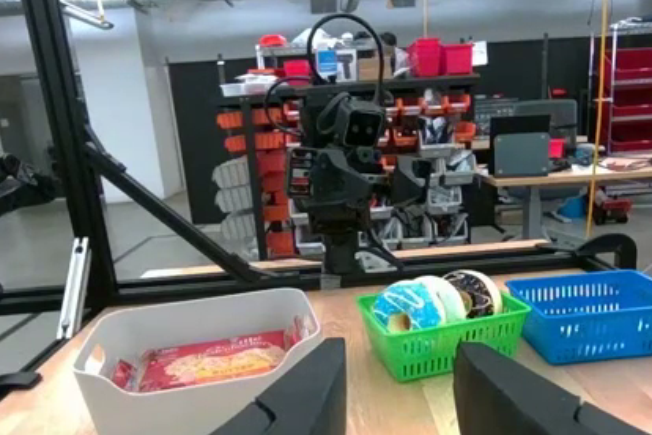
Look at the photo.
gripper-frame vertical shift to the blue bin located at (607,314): 15 centimeters down
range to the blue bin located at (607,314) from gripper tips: 43 centimeters
